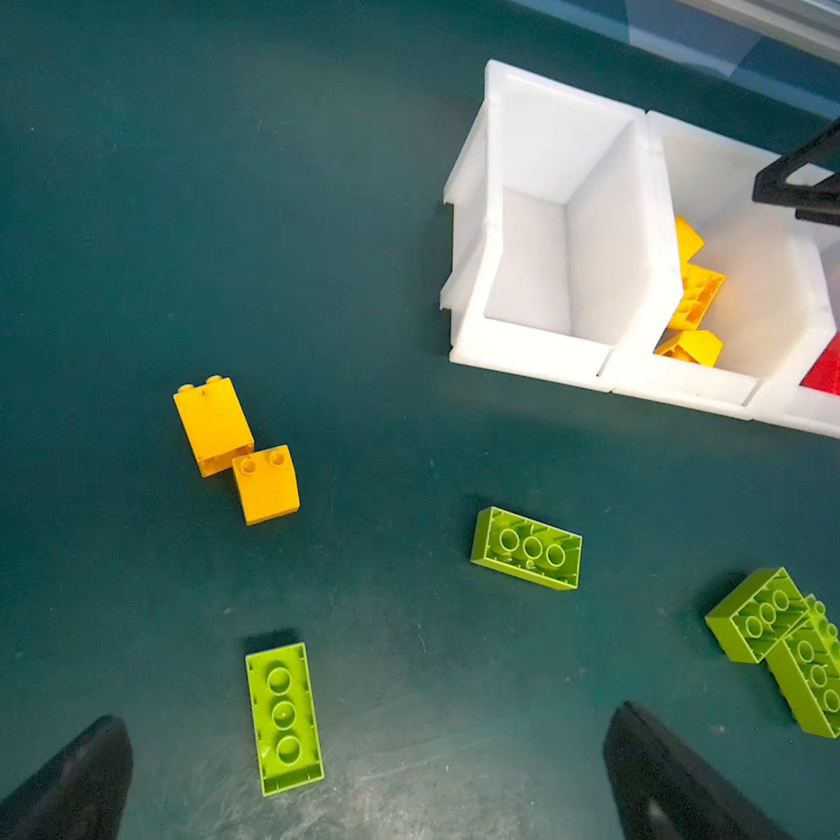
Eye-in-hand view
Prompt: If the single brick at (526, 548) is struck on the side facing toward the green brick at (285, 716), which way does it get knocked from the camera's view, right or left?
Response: Right

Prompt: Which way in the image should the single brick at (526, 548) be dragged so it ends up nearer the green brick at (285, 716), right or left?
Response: Left

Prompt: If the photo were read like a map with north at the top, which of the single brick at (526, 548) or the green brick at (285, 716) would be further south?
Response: The green brick

